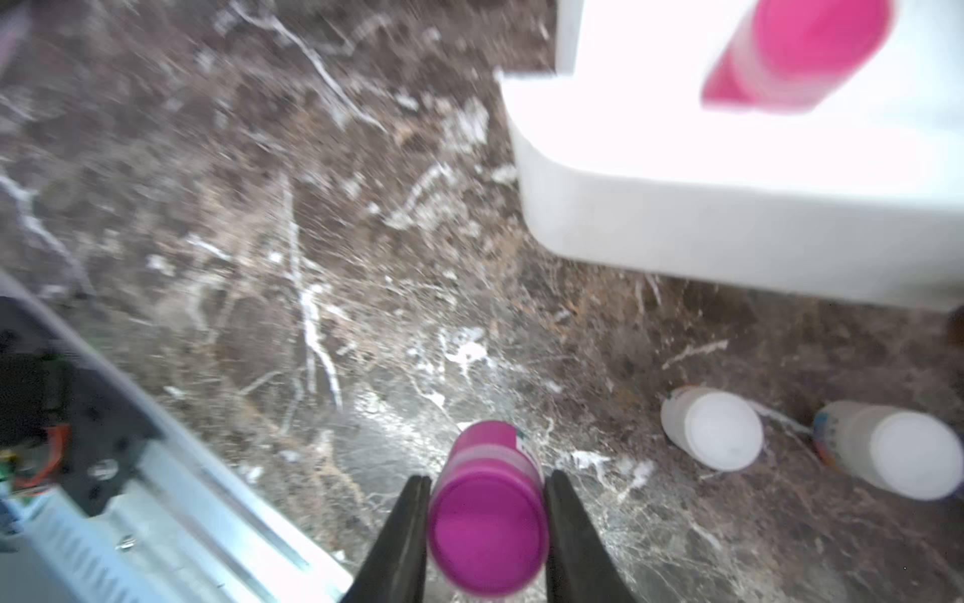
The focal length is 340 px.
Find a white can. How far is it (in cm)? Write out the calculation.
Position in the image: (711, 423)
Edge pixels: (696, 458), (728, 392)
Size in the image = √((728 − 696)² + (458 − 392)²) = 73 px
Physical size ≈ 3.2 cm
Distance = focal length × physical size / size in the image = 340 × 3.2 / 73 = 14.9 cm
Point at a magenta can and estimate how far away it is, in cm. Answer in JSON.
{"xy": [487, 511], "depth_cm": 8.8}
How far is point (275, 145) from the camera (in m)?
0.262
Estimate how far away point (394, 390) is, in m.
0.220
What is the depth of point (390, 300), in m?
0.229
